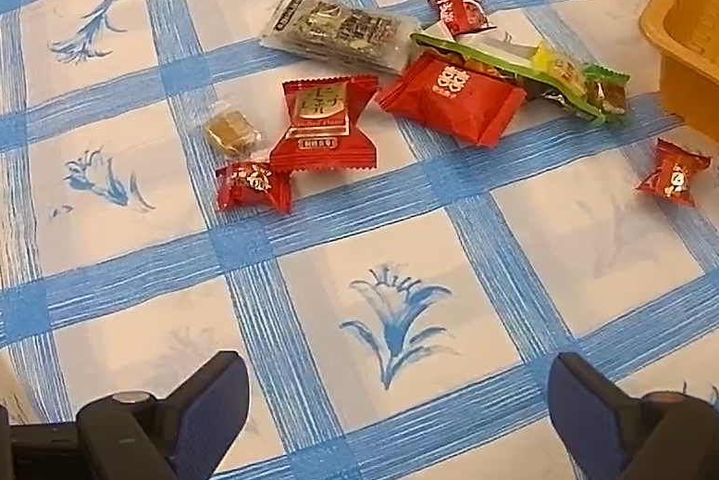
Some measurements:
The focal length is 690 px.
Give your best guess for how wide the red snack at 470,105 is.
approx. 36 mm

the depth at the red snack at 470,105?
approx. 352 mm

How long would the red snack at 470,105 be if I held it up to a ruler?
approx. 64 mm

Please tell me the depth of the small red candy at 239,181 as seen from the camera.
approx. 324 mm

